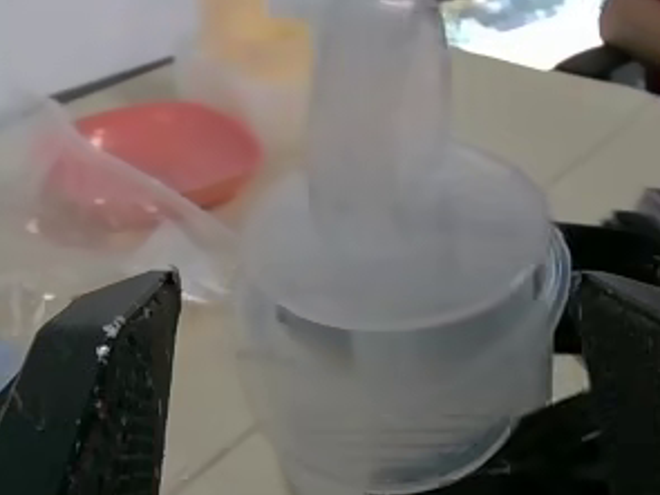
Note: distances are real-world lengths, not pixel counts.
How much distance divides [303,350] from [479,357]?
20 mm

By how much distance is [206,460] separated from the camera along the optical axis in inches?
15.19

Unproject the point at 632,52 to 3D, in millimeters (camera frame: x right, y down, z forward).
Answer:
(372, -241, 1097)

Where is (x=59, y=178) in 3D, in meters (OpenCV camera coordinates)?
(-0.161, -0.041, 0.518)

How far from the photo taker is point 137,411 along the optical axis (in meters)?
0.08

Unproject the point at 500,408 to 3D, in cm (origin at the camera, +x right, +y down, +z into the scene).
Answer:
(2.0, 2.0, 10.8)

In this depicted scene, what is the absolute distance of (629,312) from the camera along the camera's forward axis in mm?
91

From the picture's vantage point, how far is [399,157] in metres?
0.10

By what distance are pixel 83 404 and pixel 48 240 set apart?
1.476 feet

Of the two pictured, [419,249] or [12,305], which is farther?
[12,305]

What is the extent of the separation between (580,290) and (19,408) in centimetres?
6.4

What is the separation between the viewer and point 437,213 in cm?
10.4

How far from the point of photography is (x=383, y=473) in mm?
108

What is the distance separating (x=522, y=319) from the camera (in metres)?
0.11

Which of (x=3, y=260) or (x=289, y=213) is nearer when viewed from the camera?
(x=289, y=213)

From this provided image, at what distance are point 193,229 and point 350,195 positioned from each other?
1.270 ft

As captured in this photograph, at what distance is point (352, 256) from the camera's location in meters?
0.10

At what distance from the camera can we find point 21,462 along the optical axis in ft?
0.21

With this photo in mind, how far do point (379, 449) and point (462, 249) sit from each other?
1.03 inches
